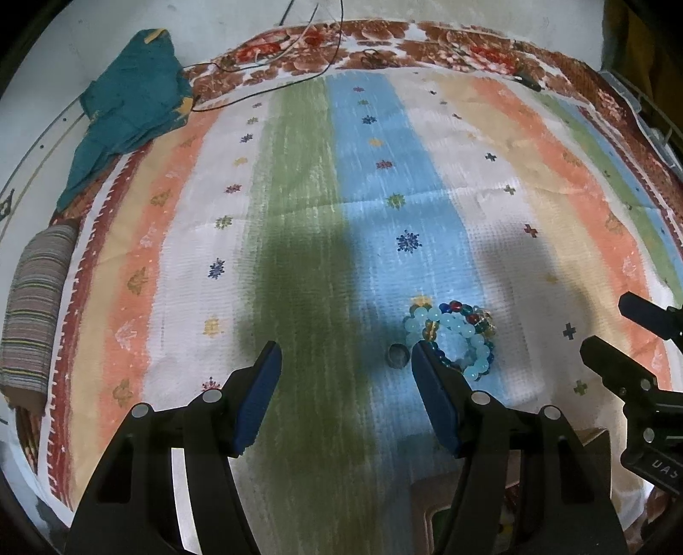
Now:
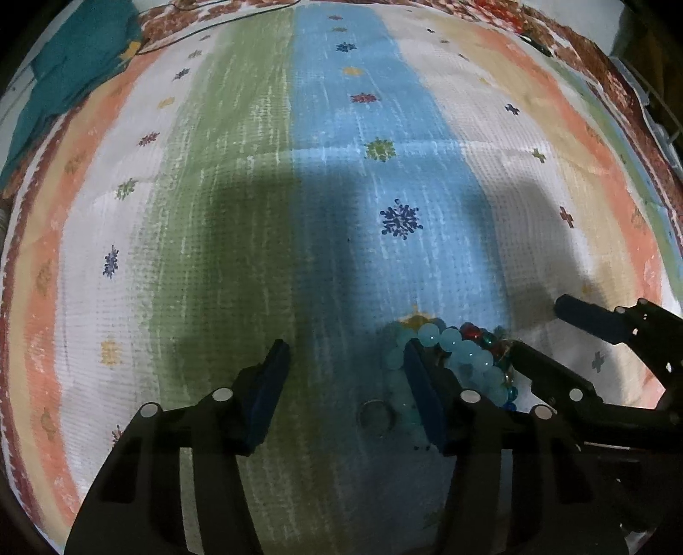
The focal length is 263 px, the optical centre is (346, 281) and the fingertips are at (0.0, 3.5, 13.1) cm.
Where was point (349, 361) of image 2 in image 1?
[380, 323]
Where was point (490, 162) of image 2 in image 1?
[469, 201]
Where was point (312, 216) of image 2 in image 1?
[357, 242]
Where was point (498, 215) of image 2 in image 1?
[472, 235]
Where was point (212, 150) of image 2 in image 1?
[286, 201]
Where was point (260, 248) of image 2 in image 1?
[326, 261]
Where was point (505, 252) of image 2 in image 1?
[478, 258]
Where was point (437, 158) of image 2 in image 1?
[432, 203]
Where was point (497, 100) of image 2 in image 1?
[480, 153]
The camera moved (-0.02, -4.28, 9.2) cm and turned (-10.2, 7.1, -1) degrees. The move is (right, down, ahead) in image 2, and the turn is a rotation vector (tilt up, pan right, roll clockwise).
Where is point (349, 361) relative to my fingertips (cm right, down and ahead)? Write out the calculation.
Match in image 1: (380, 323)
Lens distortion: small
With the camera's turn undone = (380, 323) rotated by (10.2, -7.1, 1) degrees = (347, 276)
Disparity in y = 276 - 361 = -85 px
Pixels from centre = 276 - 281 = -5 px
Depth = (focal length * move down - pixels from centre * move ahead) / disparity = (263 * (-4.28) - (-5) * 9.2) / (-85) = (-1125.64 - (-46)) / (-85) = -1079.64 / (-85) = 12.7 cm
Right of the camera = (x - centre x) * depth / focal length = (349 - 346) * 12.7 / 263 = 0.1 cm
Down from the camera = (y - centre y) * depth / focal length = (361 - 281) * 12.7 / 263 = 3.9 cm
From the fingertips = (right, down, depth) - fingertips = (0.1, 3.9, 12.7) - (0.0, 3.5, 13.1) = (0.1, 0.4, -0.4) cm
If I closed now, would that point be between the fingertips? yes
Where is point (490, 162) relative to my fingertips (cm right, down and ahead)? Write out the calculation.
Match in image 1: (469, 201)
Lens distortion: too large to triangulate
Estimated depth ~ 15.3 cm
Right of the camera ~ 10.3 cm
Down from the camera ~ -8.5 cm
From the fingertips = (right, down, depth) - fingertips = (10.3, -8.5, 15.3) - (0.0, 3.5, 13.1) = (10.3, -12.0, 2.2) cm
If I closed now, would that point be between the fingertips? no
